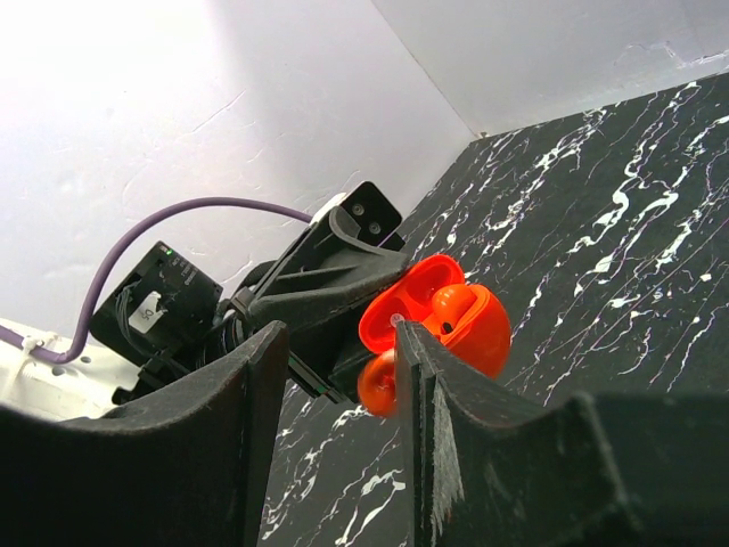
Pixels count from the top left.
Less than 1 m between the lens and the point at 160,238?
yes
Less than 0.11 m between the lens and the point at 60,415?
no
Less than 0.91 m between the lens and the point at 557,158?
yes
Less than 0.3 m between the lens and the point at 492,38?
no
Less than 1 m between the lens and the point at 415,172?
yes
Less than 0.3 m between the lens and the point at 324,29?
no
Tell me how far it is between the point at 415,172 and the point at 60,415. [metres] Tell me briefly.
Going straight from the point at 415,172 to the point at 60,415 covers 0.653 m.
